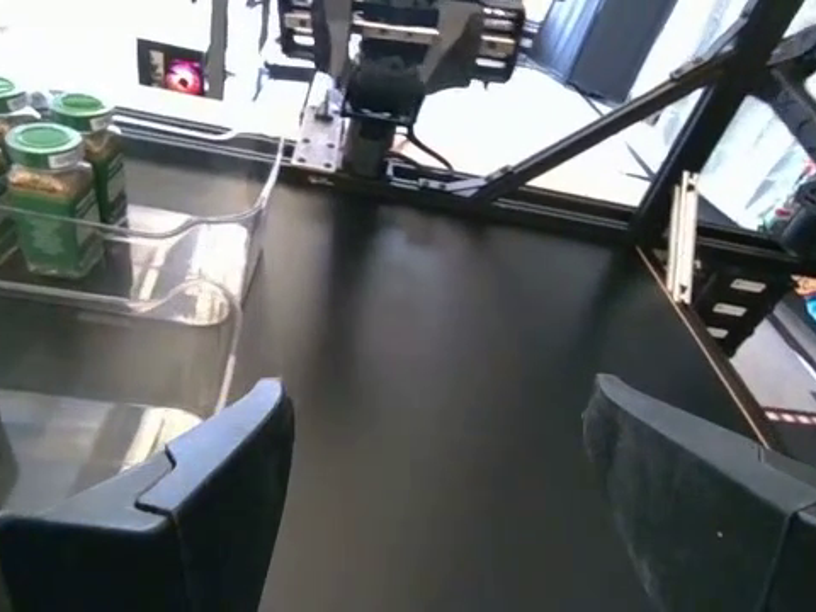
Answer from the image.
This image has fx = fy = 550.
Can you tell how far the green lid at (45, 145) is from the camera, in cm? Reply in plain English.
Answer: The depth of the green lid at (45, 145) is 36.8 centimeters.
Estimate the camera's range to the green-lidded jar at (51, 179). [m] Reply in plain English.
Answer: The green-lidded jar at (51, 179) sits 0.376 meters from the camera.
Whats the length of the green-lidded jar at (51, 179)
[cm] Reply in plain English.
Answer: In the real world, the longest dimension of the green-lidded jar at (51, 179) is about 11.5 centimeters.
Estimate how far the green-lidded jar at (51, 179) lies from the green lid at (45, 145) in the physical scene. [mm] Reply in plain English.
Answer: The direct distance between the green lid at (45, 145) and the green-lidded jar at (51, 179) works out to 23 millimeters.
